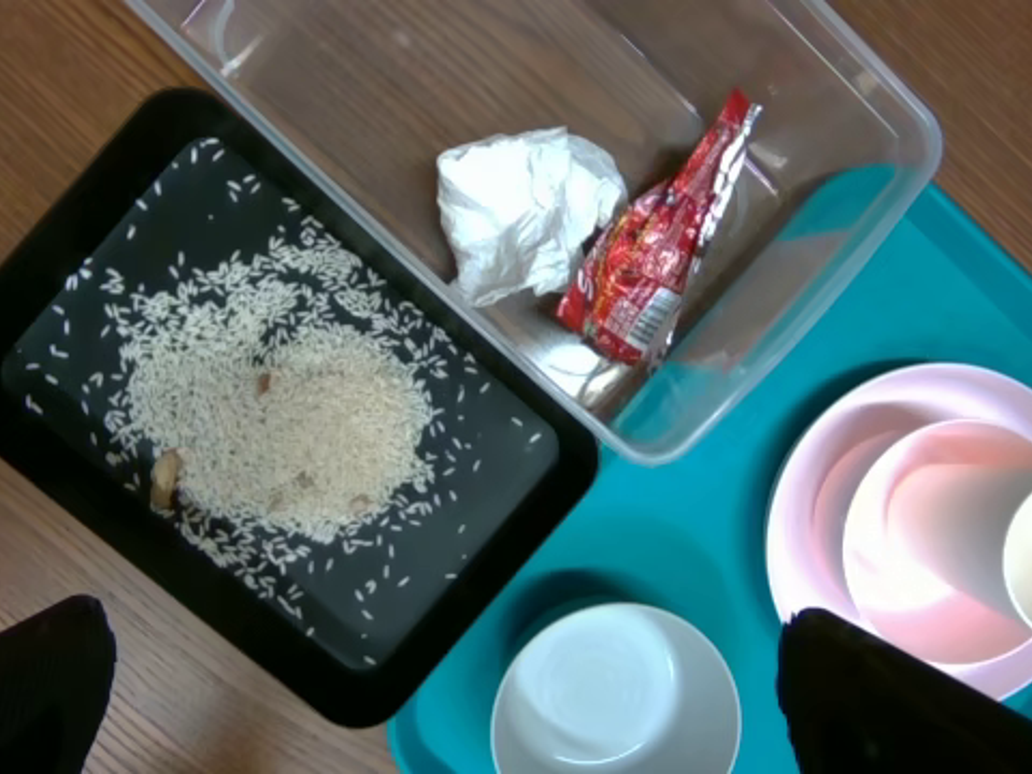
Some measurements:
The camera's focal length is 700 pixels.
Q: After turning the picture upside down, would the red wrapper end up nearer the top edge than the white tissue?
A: yes
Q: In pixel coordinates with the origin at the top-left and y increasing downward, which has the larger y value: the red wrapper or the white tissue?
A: the red wrapper
